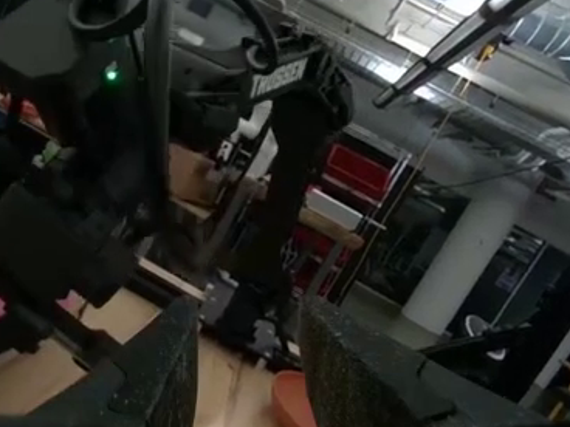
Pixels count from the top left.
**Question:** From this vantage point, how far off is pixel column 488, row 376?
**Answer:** 30.8 inches

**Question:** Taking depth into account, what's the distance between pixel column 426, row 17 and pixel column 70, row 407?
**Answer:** 173.9 inches

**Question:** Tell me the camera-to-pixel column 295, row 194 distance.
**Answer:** 25.2 inches

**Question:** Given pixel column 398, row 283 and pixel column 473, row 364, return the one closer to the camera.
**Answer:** pixel column 473, row 364

